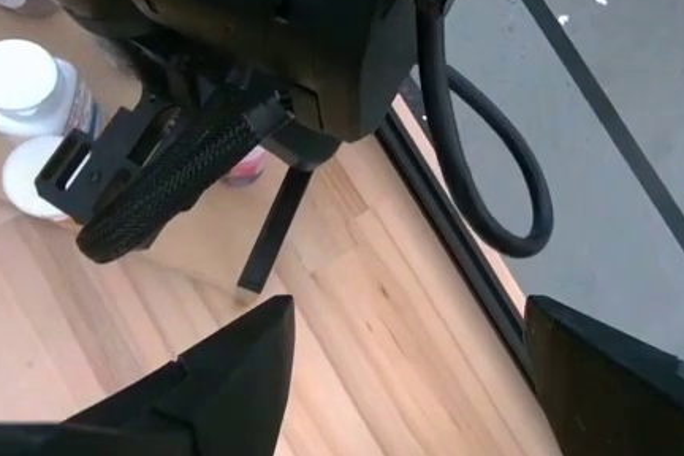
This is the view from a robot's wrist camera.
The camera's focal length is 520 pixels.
**Question:** Give the two-axis move, ignoring depth, that centers the gripper on the white bottle at pixel (30, 87).
A. left by 18.5 centimeters and down by 3.0 centimeters B. left by 18.5 centimeters and up by 3.0 centimeters C. right by 18.5 centimeters and down by 3.0 centimeters D. right by 18.5 centimeters and up by 3.0 centimeters
**Answer:** B

**Question:** the depth at the white bottle at pixel (30, 87)?
A. 26.4 centimeters B. 117.9 centimeters C. 12.5 centimeters D. 55.8 centimeters
**Answer:** A

